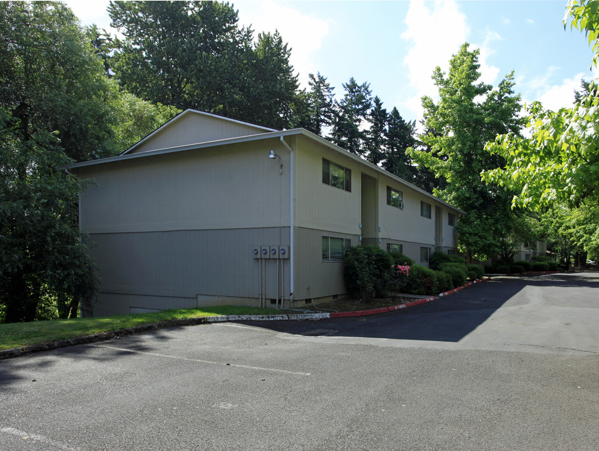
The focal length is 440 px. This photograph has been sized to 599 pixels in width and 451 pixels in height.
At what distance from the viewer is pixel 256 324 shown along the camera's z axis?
11.4 m

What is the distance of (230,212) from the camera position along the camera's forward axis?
48.9 ft

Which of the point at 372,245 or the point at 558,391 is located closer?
the point at 558,391

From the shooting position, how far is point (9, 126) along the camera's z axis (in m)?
18.6

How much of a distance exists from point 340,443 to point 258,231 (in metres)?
10.6

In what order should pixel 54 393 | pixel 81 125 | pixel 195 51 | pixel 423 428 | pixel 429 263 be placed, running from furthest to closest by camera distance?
pixel 195 51, pixel 429 263, pixel 81 125, pixel 54 393, pixel 423 428

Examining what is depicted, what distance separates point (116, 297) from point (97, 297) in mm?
946

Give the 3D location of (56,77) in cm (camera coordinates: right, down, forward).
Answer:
(-1094, -667, 1967)

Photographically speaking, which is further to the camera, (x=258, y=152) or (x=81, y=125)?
(x=81, y=125)

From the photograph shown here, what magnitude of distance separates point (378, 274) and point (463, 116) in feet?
68.4

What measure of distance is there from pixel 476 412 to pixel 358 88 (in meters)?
50.7

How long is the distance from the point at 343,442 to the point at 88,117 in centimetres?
1989

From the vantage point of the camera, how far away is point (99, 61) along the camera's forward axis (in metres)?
21.8

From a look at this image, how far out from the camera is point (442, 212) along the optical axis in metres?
31.1

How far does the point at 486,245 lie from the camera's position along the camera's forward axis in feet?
105

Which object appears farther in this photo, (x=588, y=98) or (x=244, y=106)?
(x=244, y=106)

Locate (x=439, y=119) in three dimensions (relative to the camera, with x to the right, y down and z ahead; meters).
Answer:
(11.06, -8.32, 34.44)

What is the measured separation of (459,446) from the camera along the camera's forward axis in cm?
392

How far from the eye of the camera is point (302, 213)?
14102 millimetres

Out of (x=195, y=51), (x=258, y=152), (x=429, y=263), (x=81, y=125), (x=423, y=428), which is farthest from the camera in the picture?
(x=195, y=51)

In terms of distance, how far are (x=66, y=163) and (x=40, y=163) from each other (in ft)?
5.05

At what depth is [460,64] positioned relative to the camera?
3369 centimetres

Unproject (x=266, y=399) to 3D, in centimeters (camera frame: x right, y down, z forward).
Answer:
(-39, 207, 519)
